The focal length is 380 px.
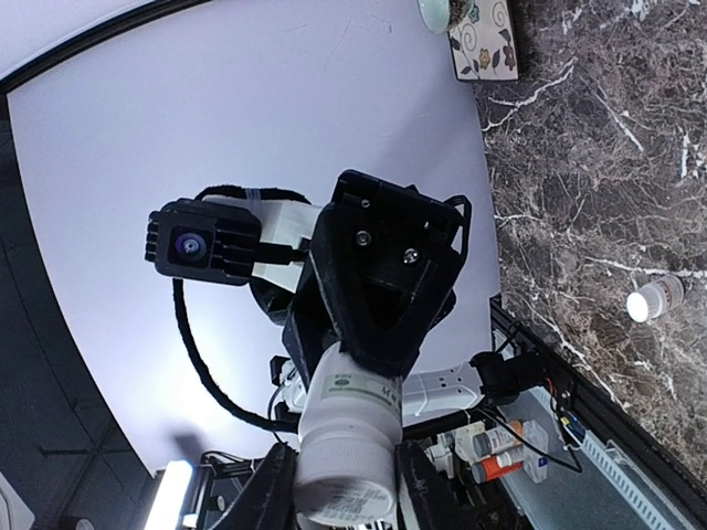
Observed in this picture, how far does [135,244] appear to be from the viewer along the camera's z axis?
0.66m

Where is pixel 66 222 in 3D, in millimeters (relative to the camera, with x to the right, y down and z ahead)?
(-566, -89, 631)

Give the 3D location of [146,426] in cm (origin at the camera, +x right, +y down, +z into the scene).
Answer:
(-47.5, 38.9, 77.5)

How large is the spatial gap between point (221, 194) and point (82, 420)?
11.351ft

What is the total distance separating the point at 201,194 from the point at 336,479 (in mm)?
154

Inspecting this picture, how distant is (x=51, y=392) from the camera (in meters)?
2.27

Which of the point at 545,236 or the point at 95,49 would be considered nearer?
the point at 545,236

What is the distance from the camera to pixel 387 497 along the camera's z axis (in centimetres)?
7.7

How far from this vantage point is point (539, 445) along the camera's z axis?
589 millimetres

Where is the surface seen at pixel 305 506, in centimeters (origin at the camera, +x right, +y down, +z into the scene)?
(-0.9, 5.9, 7.9)

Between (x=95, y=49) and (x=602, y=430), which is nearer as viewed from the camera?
(x=602, y=430)

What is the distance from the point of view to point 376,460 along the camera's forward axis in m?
0.08

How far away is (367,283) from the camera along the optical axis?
159 mm

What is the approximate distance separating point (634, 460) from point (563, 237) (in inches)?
12.62

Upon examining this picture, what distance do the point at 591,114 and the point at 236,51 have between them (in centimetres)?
57.8

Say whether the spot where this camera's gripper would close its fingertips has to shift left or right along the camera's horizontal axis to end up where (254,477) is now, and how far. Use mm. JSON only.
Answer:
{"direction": "left", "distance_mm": 20}

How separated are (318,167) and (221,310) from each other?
331mm

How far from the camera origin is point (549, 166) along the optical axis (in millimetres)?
451

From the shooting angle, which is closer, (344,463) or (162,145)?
(344,463)

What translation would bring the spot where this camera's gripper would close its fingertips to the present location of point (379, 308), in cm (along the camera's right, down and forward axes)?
(1.6, -3.3, 7.0)

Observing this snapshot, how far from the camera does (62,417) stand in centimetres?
229.7

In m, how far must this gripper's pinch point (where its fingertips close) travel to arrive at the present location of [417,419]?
0.83

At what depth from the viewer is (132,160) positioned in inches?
24.40

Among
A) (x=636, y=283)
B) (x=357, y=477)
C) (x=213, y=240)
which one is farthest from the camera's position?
(x=636, y=283)

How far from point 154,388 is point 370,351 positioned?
0.81 m

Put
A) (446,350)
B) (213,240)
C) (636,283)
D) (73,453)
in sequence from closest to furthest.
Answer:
(213,240) → (636,283) → (446,350) → (73,453)

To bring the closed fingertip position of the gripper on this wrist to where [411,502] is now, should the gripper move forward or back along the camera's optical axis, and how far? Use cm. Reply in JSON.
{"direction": "back", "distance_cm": 2.5}
